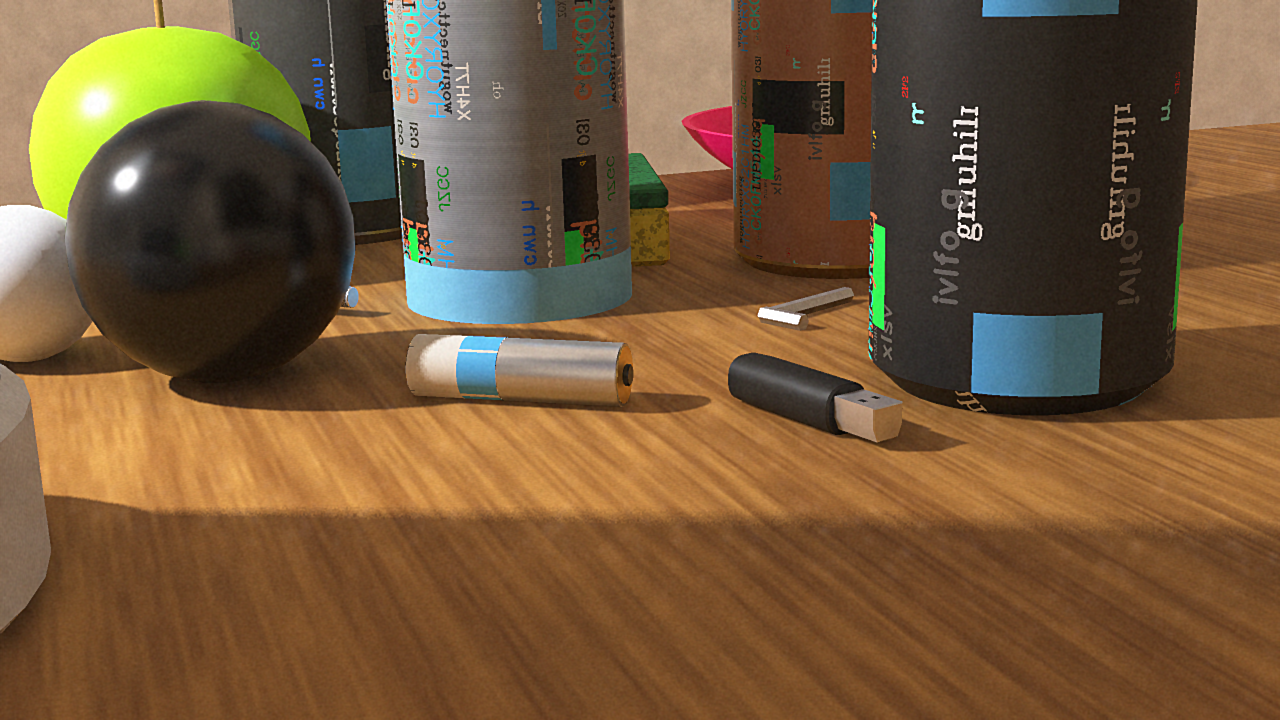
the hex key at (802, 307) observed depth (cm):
43
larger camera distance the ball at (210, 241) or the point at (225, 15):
point at (225, 15)
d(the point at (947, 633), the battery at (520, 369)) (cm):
14
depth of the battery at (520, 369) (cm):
35
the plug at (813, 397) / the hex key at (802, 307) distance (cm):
10
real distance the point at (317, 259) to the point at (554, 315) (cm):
9
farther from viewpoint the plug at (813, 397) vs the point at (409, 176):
point at (409, 176)
